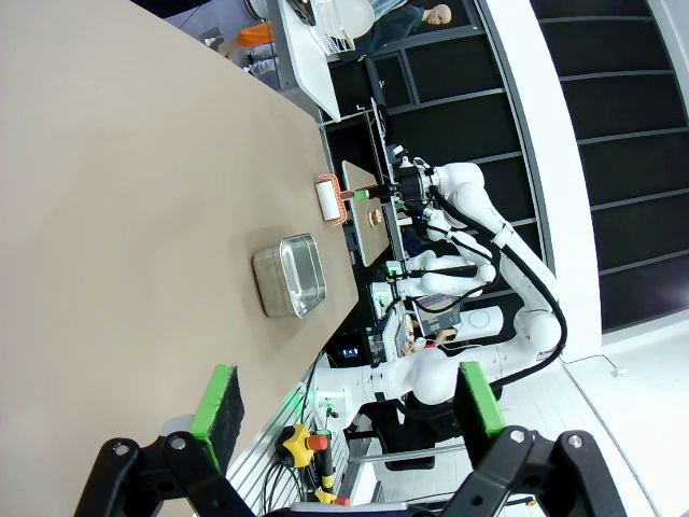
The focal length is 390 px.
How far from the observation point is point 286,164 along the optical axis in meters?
0.828

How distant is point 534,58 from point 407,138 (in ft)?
5.427

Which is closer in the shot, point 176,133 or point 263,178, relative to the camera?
point 176,133

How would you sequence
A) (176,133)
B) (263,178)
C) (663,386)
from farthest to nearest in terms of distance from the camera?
(663,386) > (263,178) > (176,133)

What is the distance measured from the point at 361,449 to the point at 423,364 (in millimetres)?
1470

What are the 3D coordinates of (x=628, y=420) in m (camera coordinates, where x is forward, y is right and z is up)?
(2.545, 2.456, -1.346)

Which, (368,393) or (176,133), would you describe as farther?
(368,393)

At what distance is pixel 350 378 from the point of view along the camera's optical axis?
1.076 m

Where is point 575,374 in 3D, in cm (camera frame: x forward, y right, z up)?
(356.9, 248.2, -117.5)

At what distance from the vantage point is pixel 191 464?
0.296 ft

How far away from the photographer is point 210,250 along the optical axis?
482 millimetres

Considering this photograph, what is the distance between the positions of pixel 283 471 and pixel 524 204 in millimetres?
3800

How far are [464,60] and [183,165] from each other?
158.78 inches

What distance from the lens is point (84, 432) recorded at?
0.239 metres

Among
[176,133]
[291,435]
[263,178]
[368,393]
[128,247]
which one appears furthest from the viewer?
[368,393]

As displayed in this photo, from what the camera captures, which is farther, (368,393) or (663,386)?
(663,386)

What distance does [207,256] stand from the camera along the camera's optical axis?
0.472 meters

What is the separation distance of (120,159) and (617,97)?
463.7 cm

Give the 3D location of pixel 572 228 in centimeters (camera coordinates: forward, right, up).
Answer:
(359.3, 238.3, 37.2)

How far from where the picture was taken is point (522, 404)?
340.6 centimetres

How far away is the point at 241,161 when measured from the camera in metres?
0.616

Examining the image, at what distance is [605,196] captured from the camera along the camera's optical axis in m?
3.486

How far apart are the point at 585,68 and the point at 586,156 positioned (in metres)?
0.993
